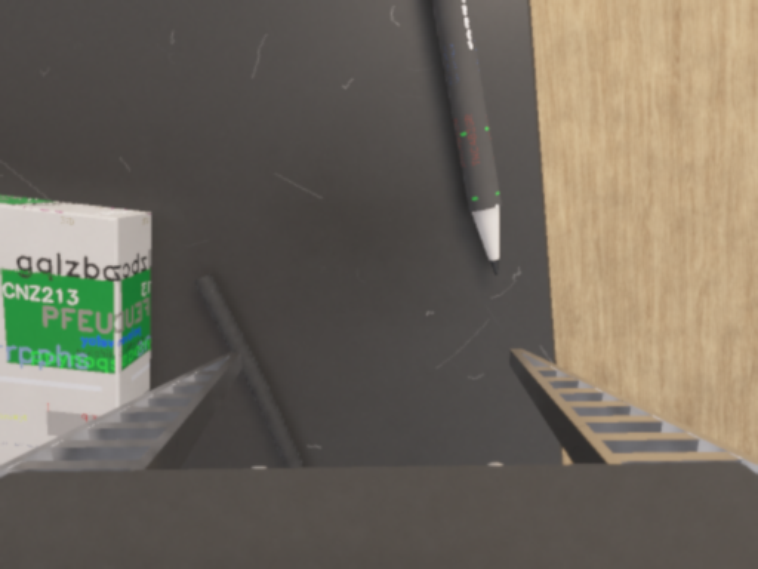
1. State the distance between the gripper fingertips and the marker at x=470, y=119. Round it.
3in
2. Which way should you move, and how far in each direction, so you point directly at the spot at x=514, y=212? Round it.
right 2in, up 2in
3. You're looking through the wrist camera. How would you move to aim straight at the spot at x=107, y=17? Round it.
left 4in, up 4in
4. How far forward must the end effector still travel before its fingertips draw even with the spot at x=114, y=150? Round it.
2in
5. how much to move the arm left or right and up or down so it lines up with the spot at x=114, y=150
Round it.
left 4in, up 2in
6. From this vantage point, how far off is the spot at x=107, y=17? Round it.
6in
